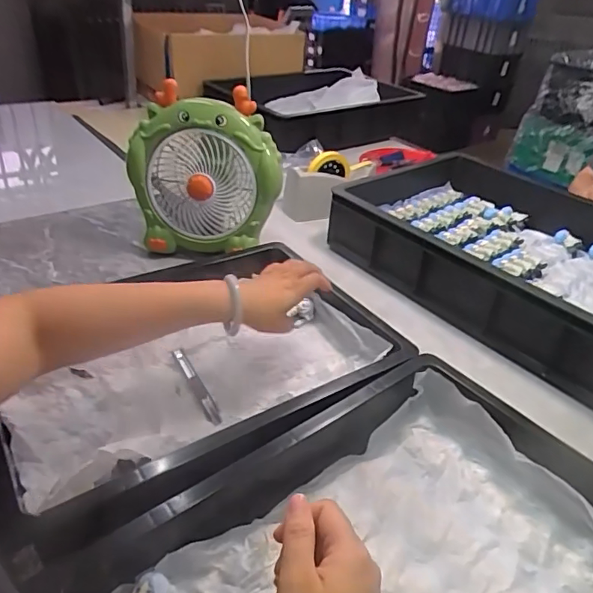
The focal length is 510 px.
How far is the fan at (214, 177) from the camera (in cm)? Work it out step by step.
Edge pixels: (169, 78), (169, 255)
Physical span parallel to the image plane ≈ 30.5 cm
Span in the image = 255 − 78 = 177 px
Distance from the camera = focal length × physical span / span in the image = 510 × 30.5 / 177 = 87.9 cm
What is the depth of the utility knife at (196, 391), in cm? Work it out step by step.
Edge pixels: (176, 350), (219, 424)
Physical span parallel to the image plane ≈ 10.2 cm
Span in the image = √((219 − 176)² + (424 − 350)²) = 86 px
Distance from the camera = focal length × physical span / span in the image = 510 × 10.2 / 86 = 60.5 cm
